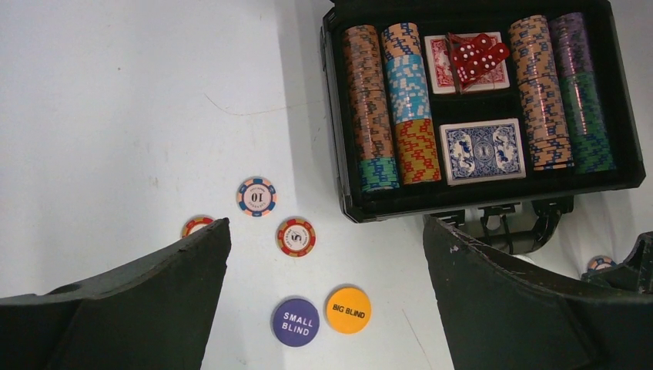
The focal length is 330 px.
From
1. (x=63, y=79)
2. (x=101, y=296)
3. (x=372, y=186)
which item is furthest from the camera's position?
(x=63, y=79)

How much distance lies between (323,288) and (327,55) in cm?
23.7

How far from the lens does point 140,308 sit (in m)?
0.08

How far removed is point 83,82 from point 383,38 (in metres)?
0.32

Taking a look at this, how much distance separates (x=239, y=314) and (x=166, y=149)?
0.19 m

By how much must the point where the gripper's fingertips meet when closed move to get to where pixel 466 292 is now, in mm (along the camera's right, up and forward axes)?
(44, -14, -46)

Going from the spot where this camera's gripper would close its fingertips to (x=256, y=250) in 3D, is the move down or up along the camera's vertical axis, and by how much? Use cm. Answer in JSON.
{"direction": "down", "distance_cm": 4.9}

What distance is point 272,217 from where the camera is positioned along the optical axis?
1.144 ft

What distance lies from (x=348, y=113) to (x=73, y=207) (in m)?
0.29

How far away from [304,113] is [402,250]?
0.18m

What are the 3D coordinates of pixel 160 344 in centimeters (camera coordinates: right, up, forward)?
(-4.5, -4.3, 8.8)

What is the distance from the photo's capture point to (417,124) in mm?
327

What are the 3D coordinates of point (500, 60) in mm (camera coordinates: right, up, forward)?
(177, 129, 340)

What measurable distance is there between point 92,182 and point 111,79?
0.359 ft

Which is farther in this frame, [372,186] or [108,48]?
[108,48]

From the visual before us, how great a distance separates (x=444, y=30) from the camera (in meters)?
0.36

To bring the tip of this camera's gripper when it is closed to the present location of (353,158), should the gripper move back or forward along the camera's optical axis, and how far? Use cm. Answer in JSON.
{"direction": "forward", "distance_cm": 18.0}

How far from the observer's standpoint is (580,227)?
38.5cm

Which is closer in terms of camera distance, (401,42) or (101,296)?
(101,296)

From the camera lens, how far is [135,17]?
0.35 metres

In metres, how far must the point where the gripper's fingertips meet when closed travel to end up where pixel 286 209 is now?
0.21

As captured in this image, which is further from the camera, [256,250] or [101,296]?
[256,250]

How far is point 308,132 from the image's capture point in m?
0.36

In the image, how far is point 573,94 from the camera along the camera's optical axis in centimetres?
35.7

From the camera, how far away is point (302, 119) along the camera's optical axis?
0.36m

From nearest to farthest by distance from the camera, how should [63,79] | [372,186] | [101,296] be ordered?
[101,296]
[372,186]
[63,79]

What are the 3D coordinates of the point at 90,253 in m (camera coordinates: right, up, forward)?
(-0.238, -0.068, 0.327)
